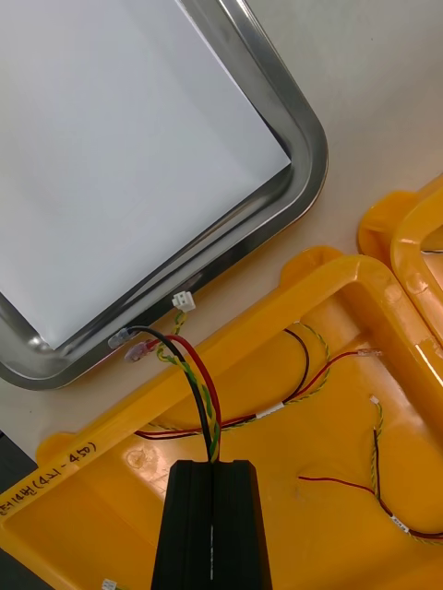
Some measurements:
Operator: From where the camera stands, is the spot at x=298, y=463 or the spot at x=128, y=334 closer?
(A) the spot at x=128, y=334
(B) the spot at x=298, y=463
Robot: (A) the spot at x=128, y=334
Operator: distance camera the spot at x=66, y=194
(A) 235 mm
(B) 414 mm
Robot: (A) 235 mm
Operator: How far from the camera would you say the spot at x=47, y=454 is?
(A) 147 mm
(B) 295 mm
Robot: (B) 295 mm
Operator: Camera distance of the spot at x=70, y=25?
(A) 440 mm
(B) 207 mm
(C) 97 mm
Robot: (B) 207 mm
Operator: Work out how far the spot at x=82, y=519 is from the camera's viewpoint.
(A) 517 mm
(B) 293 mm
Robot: (B) 293 mm
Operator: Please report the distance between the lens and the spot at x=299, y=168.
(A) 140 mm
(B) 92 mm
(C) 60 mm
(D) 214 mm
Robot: (D) 214 mm
